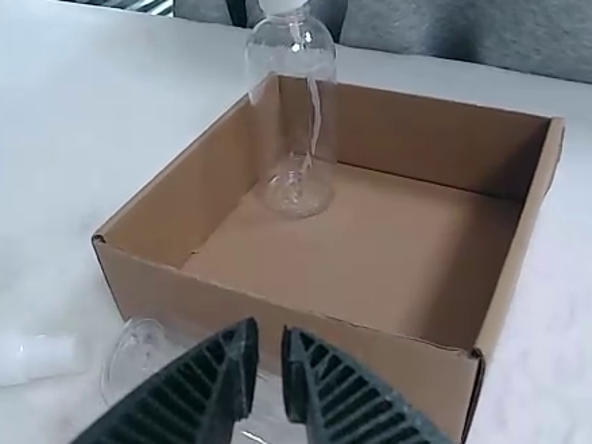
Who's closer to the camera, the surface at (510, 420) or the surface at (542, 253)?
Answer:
The surface at (510, 420) is closer.
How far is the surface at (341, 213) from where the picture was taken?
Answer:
Approximately 34.5 cm.
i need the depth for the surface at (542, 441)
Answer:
23.4 cm from the camera.
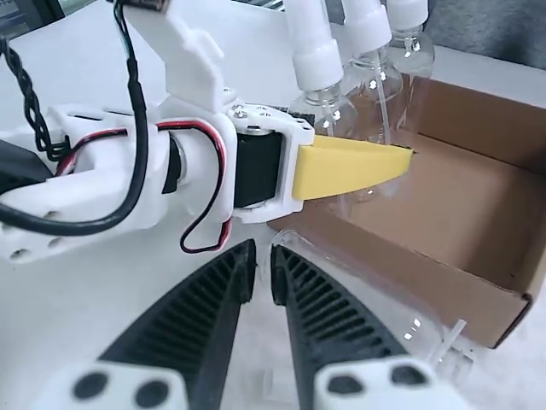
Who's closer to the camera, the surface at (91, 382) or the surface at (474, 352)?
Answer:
The surface at (91, 382) is closer.
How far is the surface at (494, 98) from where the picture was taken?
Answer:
Approximately 27.8 cm.
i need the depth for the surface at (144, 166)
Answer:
14.1 cm from the camera.
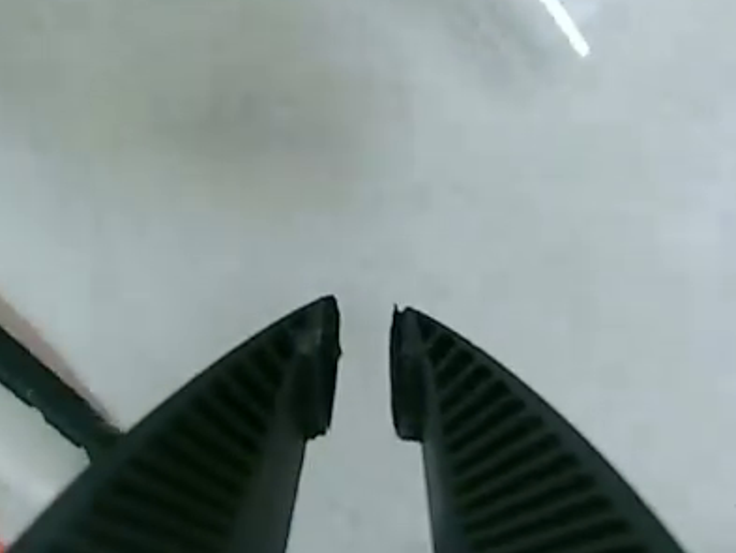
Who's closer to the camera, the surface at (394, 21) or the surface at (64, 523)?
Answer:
The surface at (64, 523) is closer.
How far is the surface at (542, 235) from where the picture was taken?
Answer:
Approximately 16.1 cm.
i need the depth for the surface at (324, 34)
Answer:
14.6 cm from the camera.
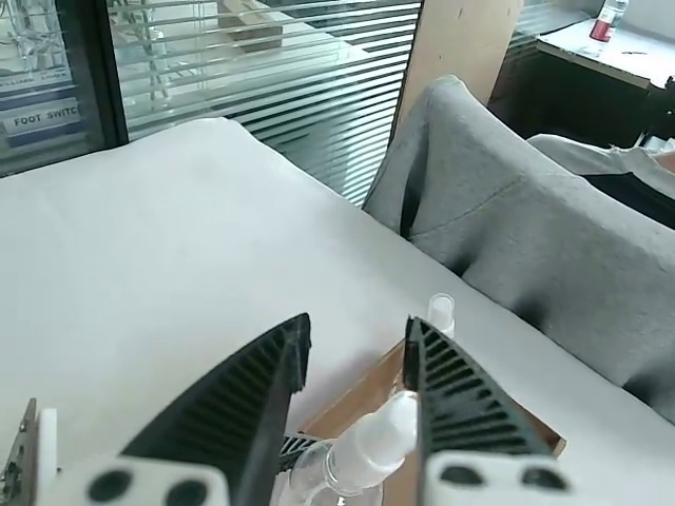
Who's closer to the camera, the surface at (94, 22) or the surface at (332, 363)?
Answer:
The surface at (332, 363) is closer.
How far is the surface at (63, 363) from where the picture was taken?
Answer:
Approximately 41.2 cm.
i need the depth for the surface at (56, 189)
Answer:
57.8 cm from the camera.
